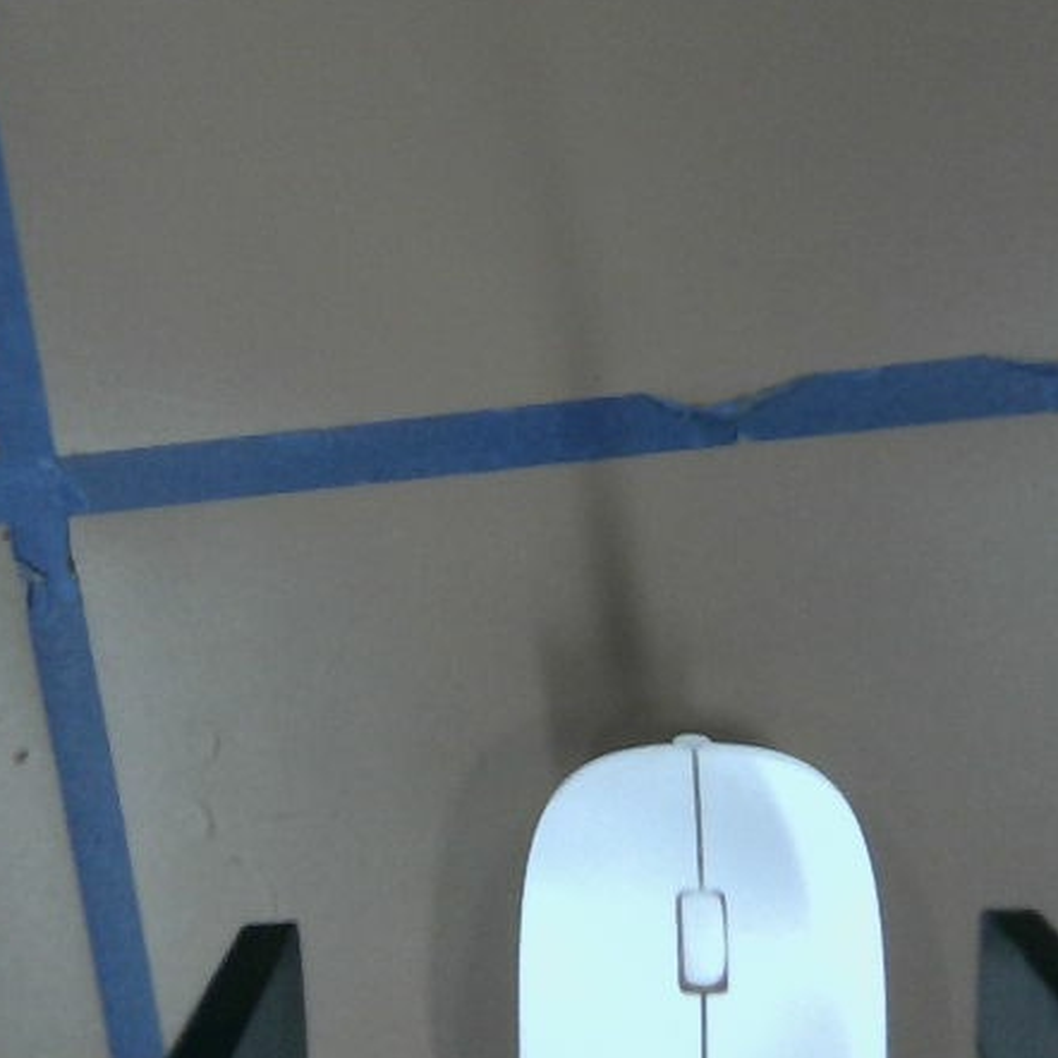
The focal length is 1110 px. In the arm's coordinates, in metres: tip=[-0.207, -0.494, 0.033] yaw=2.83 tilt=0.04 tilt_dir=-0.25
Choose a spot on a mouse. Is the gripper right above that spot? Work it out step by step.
Mouse: at (702, 958)
Going straight down, the gripper lands at: (629, 903)
Offset right in the image: about 0.011 m
Offset up in the image: about -0.008 m
Image right, in the arm's axes = (cos(yaw), sin(yaw)) = (cos(2.83), sin(2.83)) = (-0.952, 0.307)
Image up, in the arm's axes = (-sin(yaw), cos(yaw)) = (-0.307, -0.952)
Move = offset right * image right + offset up * image up = 0.011 * (-0.952, 0.307) + (-0.008) * (-0.307, -0.952) = (-0.008, 0.011) m
New position = tip + move = (-0.207, -0.494) + (-0.008, 0.011) = (-0.215, -0.483) m
Length of the move = sqrt((-0.008)^2 + 0.011^2) = 0.014 m
Lined up (within 0.02 m)? 0.014 < 0.02, so yes
